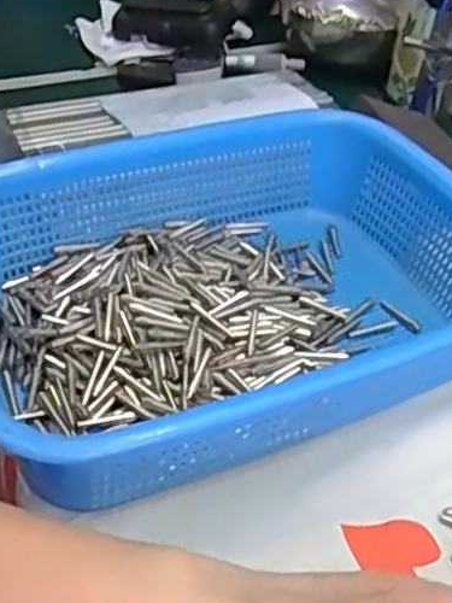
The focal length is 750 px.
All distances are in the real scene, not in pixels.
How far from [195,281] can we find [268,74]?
29.7 centimetres

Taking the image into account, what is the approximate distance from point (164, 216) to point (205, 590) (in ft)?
0.902

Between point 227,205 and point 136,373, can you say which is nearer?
point 136,373

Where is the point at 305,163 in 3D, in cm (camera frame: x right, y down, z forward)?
(5.2, -9.1, 49.4)

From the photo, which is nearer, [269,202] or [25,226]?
[25,226]

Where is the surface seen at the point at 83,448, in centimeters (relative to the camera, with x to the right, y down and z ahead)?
(-5.3, 5.4, 28.0)

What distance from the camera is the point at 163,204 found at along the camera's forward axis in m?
0.470

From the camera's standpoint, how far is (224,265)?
0.439m

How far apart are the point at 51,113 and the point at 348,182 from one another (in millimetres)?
239

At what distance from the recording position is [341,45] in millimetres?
652

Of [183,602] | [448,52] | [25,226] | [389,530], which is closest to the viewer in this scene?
[183,602]

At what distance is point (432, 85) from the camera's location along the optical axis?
59.9 cm

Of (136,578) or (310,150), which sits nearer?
(136,578)

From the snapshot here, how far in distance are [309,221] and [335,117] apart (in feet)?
0.236

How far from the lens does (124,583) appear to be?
243 millimetres

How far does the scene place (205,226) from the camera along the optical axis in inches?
18.97

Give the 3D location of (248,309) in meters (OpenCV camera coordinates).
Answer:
(0.013, 0.004, 0.412)

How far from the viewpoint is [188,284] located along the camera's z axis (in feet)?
1.373

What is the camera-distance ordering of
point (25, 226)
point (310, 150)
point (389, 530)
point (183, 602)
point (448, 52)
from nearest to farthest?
1. point (183, 602)
2. point (389, 530)
3. point (25, 226)
4. point (310, 150)
5. point (448, 52)

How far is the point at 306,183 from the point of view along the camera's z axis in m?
0.501

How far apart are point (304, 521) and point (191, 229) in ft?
0.674

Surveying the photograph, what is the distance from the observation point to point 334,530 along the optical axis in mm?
338

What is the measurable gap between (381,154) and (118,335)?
0.675 feet
